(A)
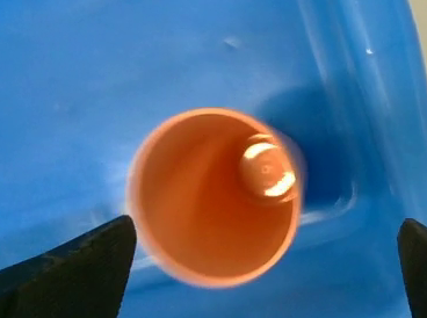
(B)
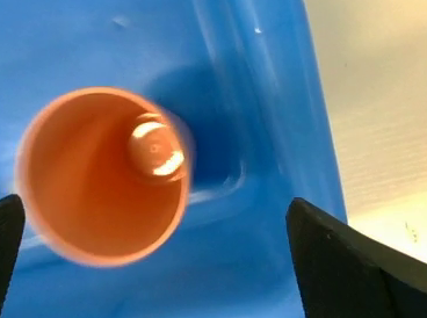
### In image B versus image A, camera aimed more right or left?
right

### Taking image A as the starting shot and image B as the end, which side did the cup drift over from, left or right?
right

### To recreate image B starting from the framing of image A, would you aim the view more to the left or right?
right

